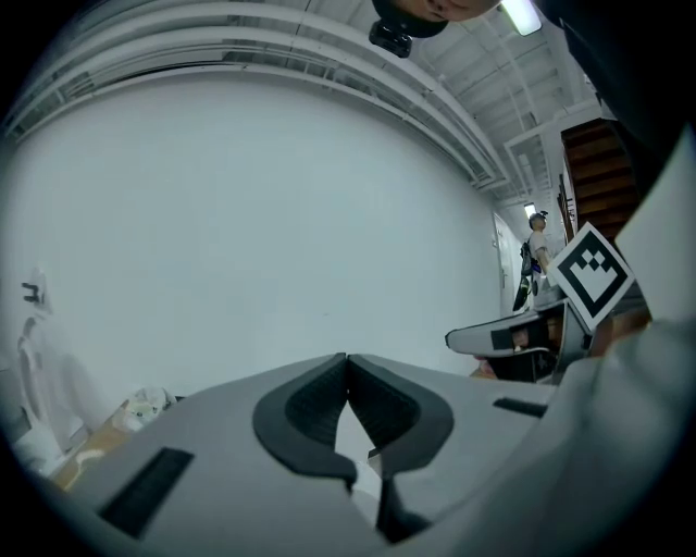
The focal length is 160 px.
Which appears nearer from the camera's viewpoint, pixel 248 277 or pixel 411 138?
pixel 248 277

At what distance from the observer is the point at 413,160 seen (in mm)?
1246

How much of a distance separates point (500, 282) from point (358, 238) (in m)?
2.659

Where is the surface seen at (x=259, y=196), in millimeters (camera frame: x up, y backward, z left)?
(367, -653, 406)

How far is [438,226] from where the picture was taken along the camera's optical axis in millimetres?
1267

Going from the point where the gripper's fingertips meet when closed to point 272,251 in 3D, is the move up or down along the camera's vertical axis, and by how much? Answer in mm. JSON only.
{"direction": "up", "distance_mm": 160}

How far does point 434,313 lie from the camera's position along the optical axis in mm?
1126

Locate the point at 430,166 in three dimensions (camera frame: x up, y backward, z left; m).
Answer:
(1.101, -1.368, -0.819)

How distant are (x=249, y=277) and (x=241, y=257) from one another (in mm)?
92

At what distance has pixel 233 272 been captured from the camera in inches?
22.97

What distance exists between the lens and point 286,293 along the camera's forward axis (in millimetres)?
674

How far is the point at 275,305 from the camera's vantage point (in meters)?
0.649

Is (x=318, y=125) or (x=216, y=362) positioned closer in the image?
(x=216, y=362)

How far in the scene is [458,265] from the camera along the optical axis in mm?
1363

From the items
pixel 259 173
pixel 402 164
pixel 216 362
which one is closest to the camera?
pixel 216 362

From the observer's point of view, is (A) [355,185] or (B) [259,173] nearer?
(B) [259,173]

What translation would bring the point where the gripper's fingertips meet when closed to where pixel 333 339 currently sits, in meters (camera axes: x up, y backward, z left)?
(-0.248, -0.637, 0.080)

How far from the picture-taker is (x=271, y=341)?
623mm

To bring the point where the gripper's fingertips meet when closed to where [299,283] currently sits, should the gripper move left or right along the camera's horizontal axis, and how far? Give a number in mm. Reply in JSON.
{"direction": "left", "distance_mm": 223}

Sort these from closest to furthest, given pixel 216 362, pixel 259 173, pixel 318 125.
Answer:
pixel 216 362 → pixel 259 173 → pixel 318 125

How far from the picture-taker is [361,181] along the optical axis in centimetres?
93.2

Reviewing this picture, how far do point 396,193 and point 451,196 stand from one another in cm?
93.0

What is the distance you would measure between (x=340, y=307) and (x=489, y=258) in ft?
7.623

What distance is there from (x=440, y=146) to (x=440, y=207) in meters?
0.961

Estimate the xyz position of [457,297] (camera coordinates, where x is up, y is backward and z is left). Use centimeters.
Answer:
(-18.9, -131.1, -97.7)

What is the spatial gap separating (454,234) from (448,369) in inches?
48.68

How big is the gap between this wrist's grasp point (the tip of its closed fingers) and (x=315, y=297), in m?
0.643
